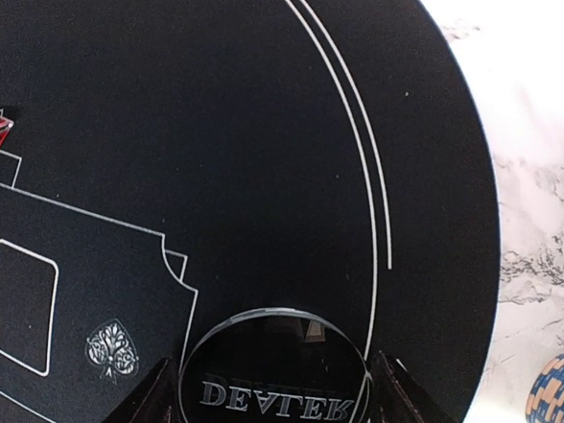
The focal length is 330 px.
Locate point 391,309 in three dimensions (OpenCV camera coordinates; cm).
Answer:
(3.5, 3.1, 9.9)

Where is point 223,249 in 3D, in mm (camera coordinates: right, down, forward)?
(-18, 11, 97)

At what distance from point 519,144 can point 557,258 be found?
52 mm

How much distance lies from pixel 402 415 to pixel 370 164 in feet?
0.241

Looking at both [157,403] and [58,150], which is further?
[58,150]

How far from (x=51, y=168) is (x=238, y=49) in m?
0.077

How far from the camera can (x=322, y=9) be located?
0.340 feet

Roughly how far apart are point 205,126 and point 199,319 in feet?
0.197

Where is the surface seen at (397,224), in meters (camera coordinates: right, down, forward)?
(0.037, 0.004, 0.101)

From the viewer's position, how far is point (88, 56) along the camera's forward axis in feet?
0.322

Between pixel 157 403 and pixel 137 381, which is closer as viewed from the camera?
pixel 157 403

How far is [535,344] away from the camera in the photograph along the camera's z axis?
104 mm

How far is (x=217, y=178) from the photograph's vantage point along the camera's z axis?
0.098 metres

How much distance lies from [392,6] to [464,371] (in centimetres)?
14.0

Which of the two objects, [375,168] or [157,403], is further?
[375,168]

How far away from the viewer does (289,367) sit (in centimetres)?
8.9

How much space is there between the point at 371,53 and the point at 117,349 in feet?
0.435

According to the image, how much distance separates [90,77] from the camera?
0.321 feet

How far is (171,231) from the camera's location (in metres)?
0.097

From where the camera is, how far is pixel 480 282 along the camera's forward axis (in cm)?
10.1

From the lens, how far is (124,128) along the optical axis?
3.84 inches
